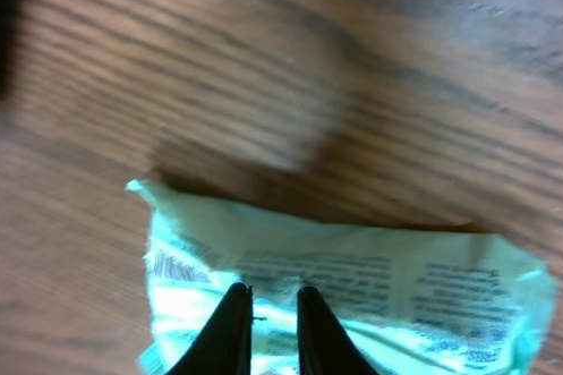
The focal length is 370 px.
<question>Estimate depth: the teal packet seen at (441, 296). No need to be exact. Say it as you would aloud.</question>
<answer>four inches</answer>
